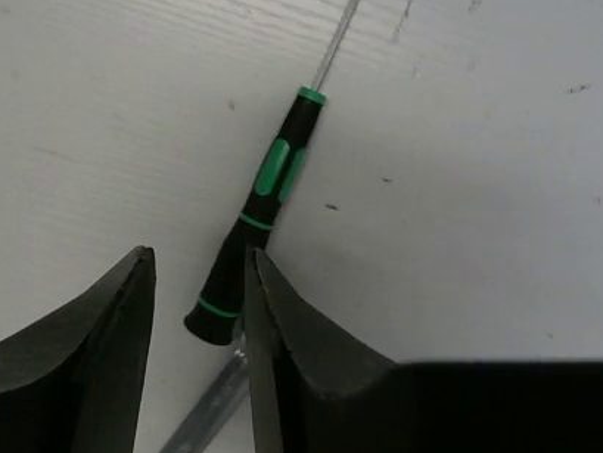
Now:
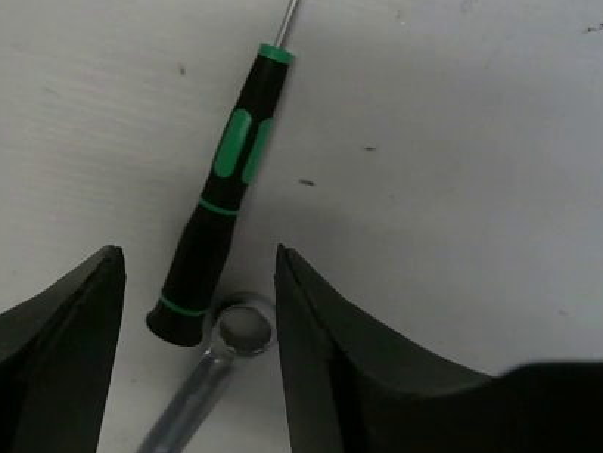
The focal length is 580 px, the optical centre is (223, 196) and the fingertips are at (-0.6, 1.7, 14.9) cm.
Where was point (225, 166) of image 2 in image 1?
[264, 186]
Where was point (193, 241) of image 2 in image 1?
[231, 250]
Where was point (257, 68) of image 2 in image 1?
[296, 106]
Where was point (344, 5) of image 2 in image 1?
[370, 60]
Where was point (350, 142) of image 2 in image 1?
[369, 174]
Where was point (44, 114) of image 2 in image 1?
[111, 135]
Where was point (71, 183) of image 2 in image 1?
[127, 197]
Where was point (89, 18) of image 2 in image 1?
[158, 58]
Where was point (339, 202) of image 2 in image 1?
[358, 226]
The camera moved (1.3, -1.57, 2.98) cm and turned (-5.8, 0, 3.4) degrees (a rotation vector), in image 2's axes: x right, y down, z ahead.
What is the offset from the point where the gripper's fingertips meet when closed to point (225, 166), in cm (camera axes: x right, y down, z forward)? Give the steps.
Match in image 1: (264, 186)
Lens distortion: small
With the camera's turn undone = (264, 186) rotated by (5.8, 0, -3.4) degrees = (262, 125)
Disparity in y = 125 − 166 = -41 px
Pixels from centre = 125 − 196 = -71 px
Depth = (focal length × move down − pixels from centre × move ahead) / disparity = (580 × (-1.57) − (-71) × 2.98) / (-41) = (-910.6 − (-211.58)) / (-41) = -699.02 / (-41) = 17.0 cm
Right of the camera = (x − centre x) × depth / focal length = (225 − 223) × 17.0 / 580 = 0.1 cm
Down from the camera = (y − centre y) × depth / focal length = (166 − 196) × 17.0 / 580 = -0.9 cm
From the fingertips = (right, down, depth) − fingertips = (0.1, -0.9, 17.0) − (-0.6, 1.7, 14.9) = (0.7, -2.6, 2.1) cm
If I closed now, would that point be between the fingertips? no
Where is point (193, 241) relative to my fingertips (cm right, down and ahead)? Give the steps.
Match in image 1: (231, 250)
Lens distortion: small
With the camera's turn undone = (231, 250) rotated by (5.8, 0, -3.4) degrees = (232, 191)
Disparity in y = 191 − 241 = -50 px
Pixels from centre = 191 − 196 = -5 px
Depth = (focal length × move down − pixels from centre × move ahead) / disparity = (580 × (-1.57) − (-5) × 2.98) / (-50) = (-910.6 − (-14.9)) / (-50) = -895.7 / (-50) = 17.9 cm
Right of the camera = (x − centre x) × depth / focal length = (193 − 223) × 17.9 / 580 = -0.9 cm
Down from the camera = (y − centre y) × depth / focal length = (241 − 196) × 17.9 / 580 = 1.4 cm
From the fingertips = (right, down, depth) − fingertips = (-0.9, 1.4, 17.9) − (-0.6, 1.7, 14.9) = (-0.3, -0.3, 3.0) cm
If I closed now, would that point be between the fingertips? no
